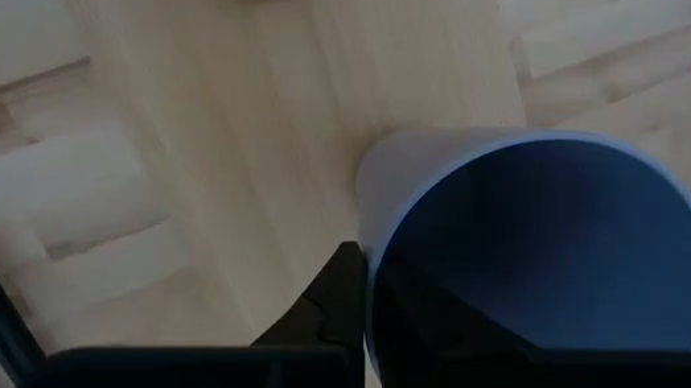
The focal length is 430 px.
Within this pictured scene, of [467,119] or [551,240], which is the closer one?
[551,240]

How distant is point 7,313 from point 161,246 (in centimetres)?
13.0

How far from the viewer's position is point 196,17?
190 mm

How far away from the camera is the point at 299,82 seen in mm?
209

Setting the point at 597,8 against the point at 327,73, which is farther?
the point at 597,8

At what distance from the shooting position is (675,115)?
1.497 ft

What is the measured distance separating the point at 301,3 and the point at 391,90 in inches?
2.43

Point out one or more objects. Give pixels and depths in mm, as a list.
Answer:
- wall (378, 231): 94 mm

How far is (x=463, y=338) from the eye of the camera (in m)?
0.061

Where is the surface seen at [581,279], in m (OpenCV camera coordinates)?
(0.071, 0.026, 0.132)

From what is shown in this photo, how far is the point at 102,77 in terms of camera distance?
18.6cm

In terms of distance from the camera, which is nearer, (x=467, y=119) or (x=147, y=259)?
(x=467, y=119)

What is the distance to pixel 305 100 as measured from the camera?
0.212m

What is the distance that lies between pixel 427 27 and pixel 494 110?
0.060 metres

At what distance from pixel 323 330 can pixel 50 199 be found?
1.151 feet

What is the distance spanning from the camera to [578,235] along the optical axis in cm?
13.6

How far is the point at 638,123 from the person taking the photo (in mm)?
448

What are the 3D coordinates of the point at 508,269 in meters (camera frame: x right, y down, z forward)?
(0.059, 0.028, 0.159)
